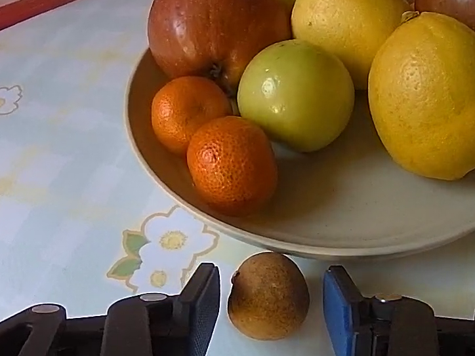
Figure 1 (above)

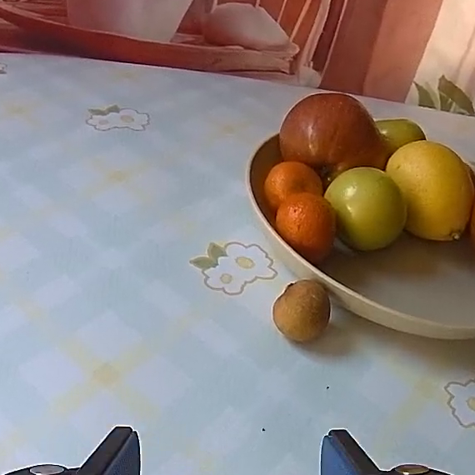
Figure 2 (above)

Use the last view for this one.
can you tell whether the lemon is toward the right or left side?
right

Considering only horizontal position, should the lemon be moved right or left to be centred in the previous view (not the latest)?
left

